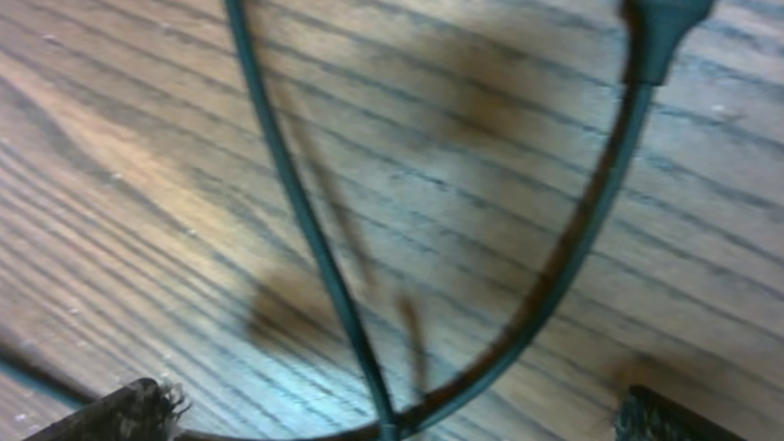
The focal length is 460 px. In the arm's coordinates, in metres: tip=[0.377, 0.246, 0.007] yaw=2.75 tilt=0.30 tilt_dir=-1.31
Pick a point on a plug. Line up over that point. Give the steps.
Plug: pixel (673, 9)
Spot straight below the gripper: (408, 376)
Offset right in the picture ≈ 0.047 m
Offset up in the picture ≈ 0.076 m
Picture right, in the arm's axes = (cos(yaw), sin(yaw)) = (cos(2.75), sin(2.75)) = (-0.924, 0.382)
Picture up, in the arm's axes = (-sin(yaw), cos(yaw)) = (-0.382, -0.924)
Move = offset right × picture right + offset up × picture up = 0.047 × (-0.924, 0.382) + 0.076 × (-0.382, -0.924) = (-0.072, -0.052) m
New position = tip + move = (0.377, 0.246) + (-0.072, -0.052) = (0.305, 0.194) m
Distance to move = √((-0.072)² + (-0.052)²) = 0.089 m
Lined up before the move (within 0.02 m)? 0.089 ≥ 0.02, so no
